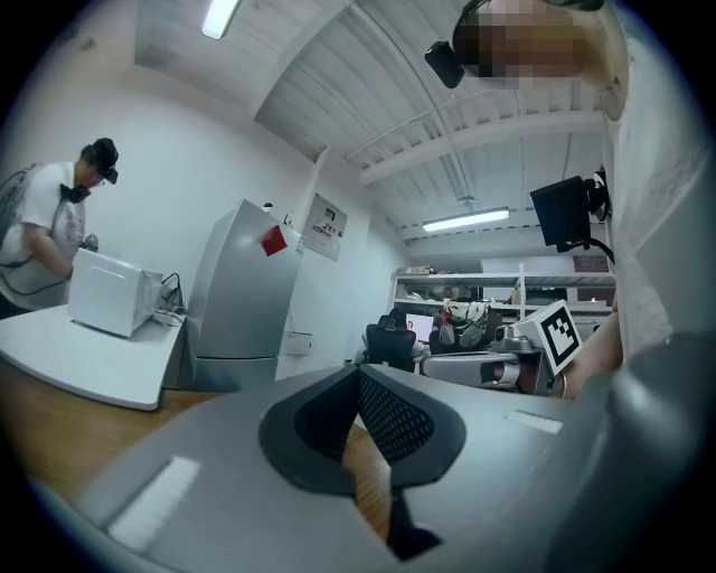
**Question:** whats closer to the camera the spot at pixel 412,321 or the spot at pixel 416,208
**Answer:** The spot at pixel 412,321.

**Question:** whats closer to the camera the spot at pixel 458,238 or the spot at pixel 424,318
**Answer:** The spot at pixel 424,318.

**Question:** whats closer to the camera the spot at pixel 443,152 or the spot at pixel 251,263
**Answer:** The spot at pixel 251,263.

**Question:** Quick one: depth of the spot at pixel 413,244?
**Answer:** About 3.63 metres.

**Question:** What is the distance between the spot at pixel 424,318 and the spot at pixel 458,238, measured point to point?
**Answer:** About 1.95 metres.

